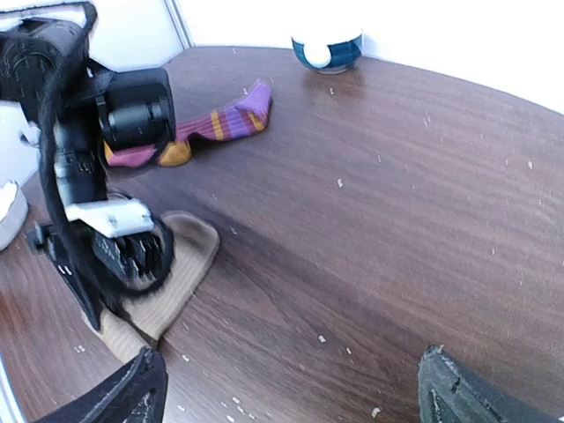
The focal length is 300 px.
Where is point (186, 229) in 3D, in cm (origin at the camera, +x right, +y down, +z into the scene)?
(-10.2, 2.0, 29.3)

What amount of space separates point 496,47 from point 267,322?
483mm

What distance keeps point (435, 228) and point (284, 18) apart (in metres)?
0.510

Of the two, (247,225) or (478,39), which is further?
(478,39)

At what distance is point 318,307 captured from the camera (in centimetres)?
22.0

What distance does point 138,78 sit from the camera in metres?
0.202

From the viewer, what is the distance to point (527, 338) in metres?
0.161

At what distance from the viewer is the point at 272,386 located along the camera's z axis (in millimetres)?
188

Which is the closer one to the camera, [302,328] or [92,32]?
[302,328]

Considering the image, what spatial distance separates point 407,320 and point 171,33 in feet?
2.829

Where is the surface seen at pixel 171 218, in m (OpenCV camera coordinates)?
(-0.124, 0.010, 0.307)

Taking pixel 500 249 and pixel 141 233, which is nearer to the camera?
pixel 141 233

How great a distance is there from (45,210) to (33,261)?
0.105 metres

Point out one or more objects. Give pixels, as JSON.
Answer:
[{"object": "tan sock", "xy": [176, 278]}]

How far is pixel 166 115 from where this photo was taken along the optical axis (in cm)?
22.0

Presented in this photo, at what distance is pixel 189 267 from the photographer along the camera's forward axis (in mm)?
265

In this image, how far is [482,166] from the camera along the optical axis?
27.0 centimetres

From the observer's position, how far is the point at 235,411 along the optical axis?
0.179 meters
